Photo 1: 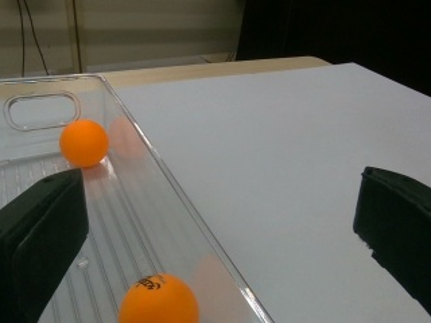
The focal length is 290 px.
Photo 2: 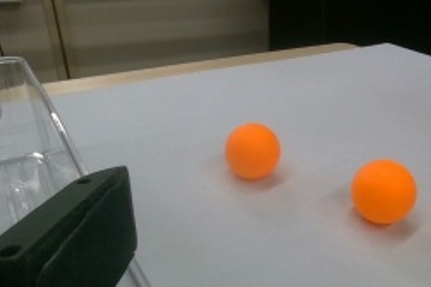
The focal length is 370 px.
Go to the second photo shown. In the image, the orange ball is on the right.
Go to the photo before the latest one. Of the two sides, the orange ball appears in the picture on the left.
